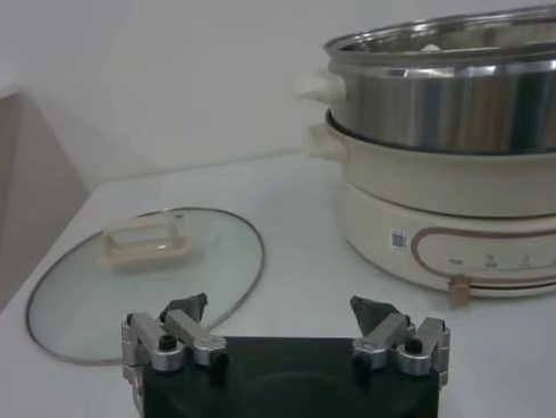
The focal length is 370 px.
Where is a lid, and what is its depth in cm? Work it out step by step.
Pixel: (171, 255)
Opposite edges: (27, 325), (261, 240)
Span in pixels = √((261 − 27)² + (325 − 240)²) = 249 px
Actual span ≈ 27.9 cm
Distance from the camera = focal length × actual span ÷ span in pixels = 370 × 27.9 ÷ 249 = 41.5 cm
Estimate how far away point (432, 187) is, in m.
0.304
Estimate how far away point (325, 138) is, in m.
0.386
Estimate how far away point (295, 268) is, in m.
0.427
